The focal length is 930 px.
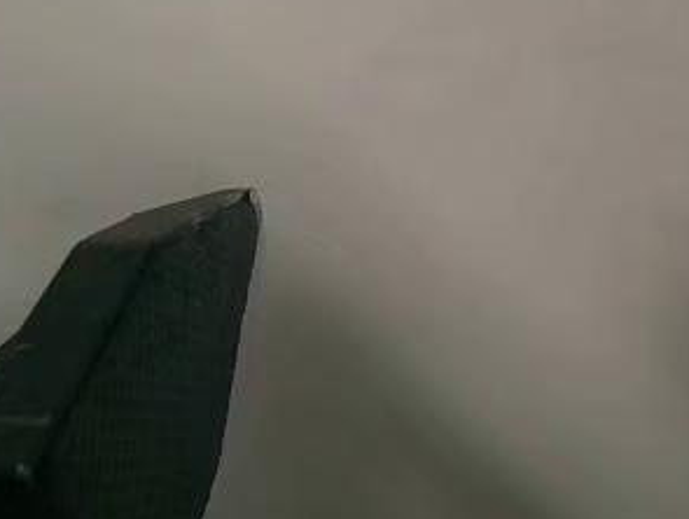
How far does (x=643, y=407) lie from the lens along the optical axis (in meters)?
0.102

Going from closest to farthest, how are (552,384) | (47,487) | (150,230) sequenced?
(47,487) < (150,230) < (552,384)

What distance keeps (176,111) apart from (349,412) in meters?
0.046

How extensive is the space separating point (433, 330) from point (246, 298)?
22 millimetres

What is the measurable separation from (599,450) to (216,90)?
0.220 feet

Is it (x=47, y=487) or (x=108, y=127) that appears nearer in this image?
(x=47, y=487)

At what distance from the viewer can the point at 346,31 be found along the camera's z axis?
0.423ft

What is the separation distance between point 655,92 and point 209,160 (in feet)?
0.197

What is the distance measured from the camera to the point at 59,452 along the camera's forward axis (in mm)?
65

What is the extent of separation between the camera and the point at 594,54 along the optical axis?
12.4cm

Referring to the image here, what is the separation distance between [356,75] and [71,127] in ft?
0.121

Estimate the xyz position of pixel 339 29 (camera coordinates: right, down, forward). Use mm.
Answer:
(-1, -32, 129)

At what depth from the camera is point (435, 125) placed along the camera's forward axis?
0.121 metres

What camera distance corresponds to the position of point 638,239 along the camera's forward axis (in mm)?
112

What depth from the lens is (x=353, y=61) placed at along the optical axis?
0.414ft

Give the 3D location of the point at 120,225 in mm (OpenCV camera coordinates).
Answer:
(-20, -3, 88)

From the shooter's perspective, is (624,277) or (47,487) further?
(624,277)

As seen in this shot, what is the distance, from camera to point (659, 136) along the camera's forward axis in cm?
11.8

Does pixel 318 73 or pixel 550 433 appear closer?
pixel 550 433

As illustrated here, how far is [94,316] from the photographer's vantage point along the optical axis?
73mm

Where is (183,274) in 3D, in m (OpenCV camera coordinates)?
(-0.014, 0.001, 0.084)

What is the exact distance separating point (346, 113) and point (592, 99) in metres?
0.033

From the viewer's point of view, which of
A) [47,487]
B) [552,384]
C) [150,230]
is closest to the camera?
[47,487]
